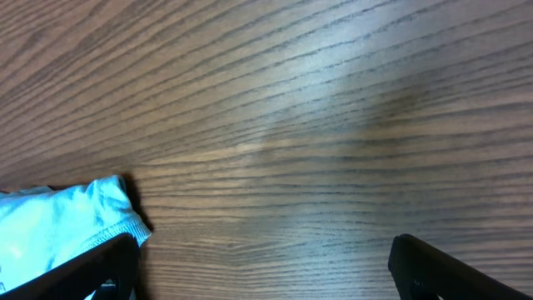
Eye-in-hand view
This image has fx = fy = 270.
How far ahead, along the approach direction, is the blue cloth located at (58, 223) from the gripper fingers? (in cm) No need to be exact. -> 9
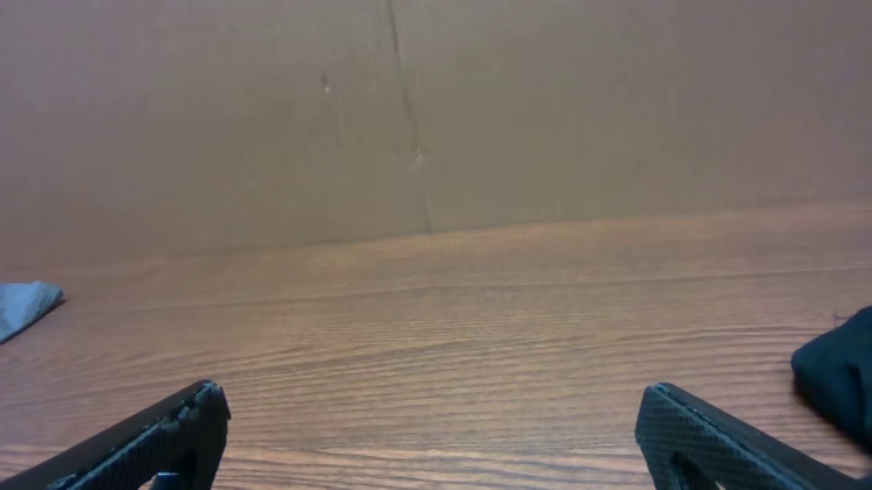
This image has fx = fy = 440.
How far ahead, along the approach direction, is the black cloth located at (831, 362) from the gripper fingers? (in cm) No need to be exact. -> 15
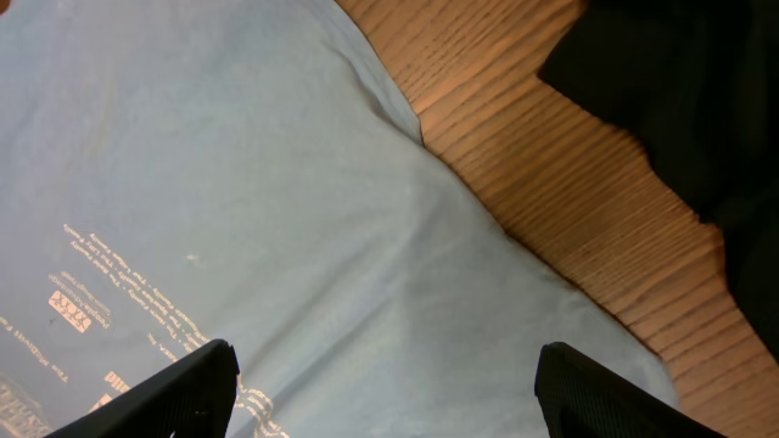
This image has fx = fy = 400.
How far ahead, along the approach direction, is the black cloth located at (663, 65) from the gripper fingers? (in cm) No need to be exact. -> 14
